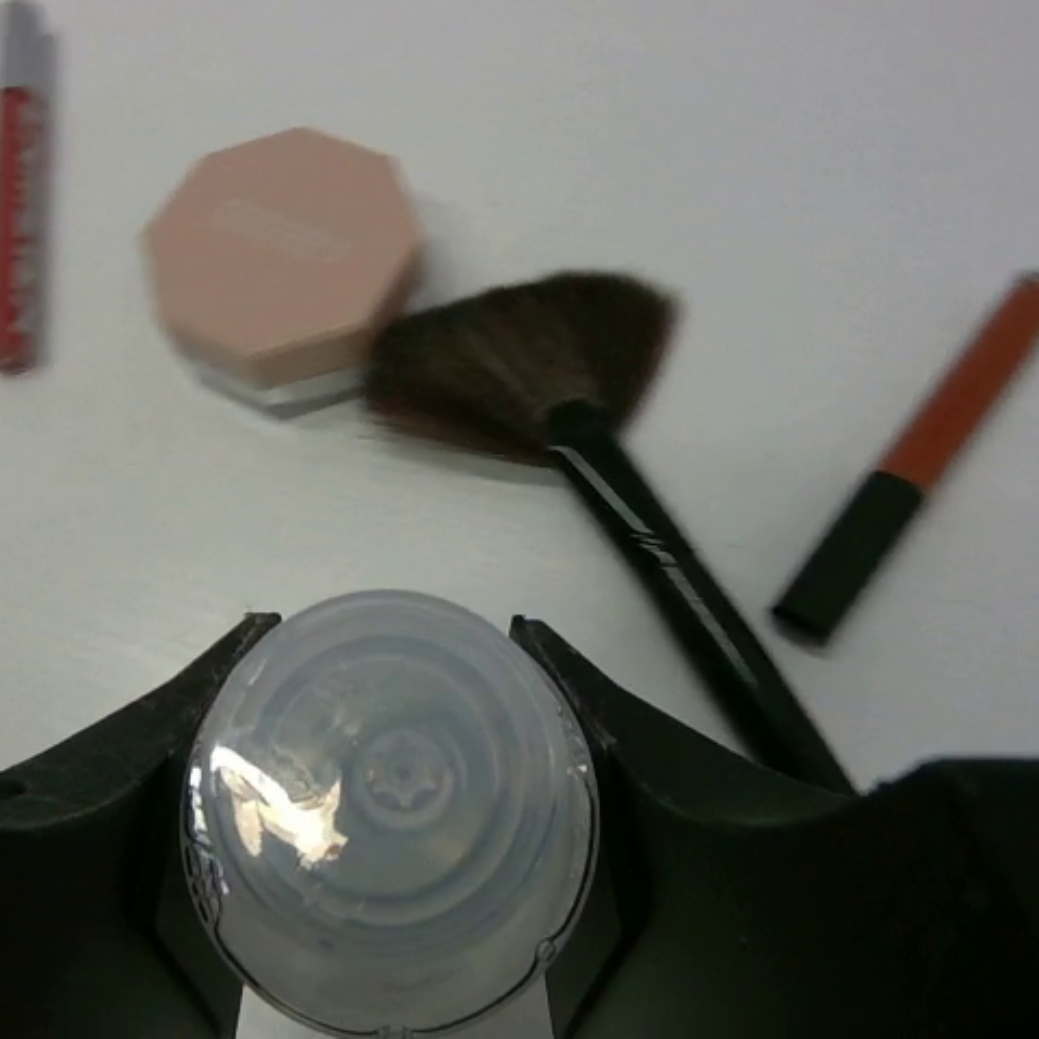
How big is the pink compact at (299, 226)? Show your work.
Actual size ≈ 6.8 cm
Endpoints: (208, 372), (352, 143)
Size in the image = √((352 − 208)² + (372 − 143)²) = 271 px
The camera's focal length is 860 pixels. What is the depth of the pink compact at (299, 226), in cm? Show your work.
Distance from the camera = focal length × actual size ÷ size in the image = 860 × 6.8 ÷ 271 = 21.6 cm
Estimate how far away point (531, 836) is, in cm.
6.5
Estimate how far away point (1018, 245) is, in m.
0.209
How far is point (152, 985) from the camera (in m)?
0.079
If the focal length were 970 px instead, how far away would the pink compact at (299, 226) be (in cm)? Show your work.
Distance from the camera = focal length × actual size ÷ size in the image = 970 × 6.8 ÷ 271 = 24.3 cm
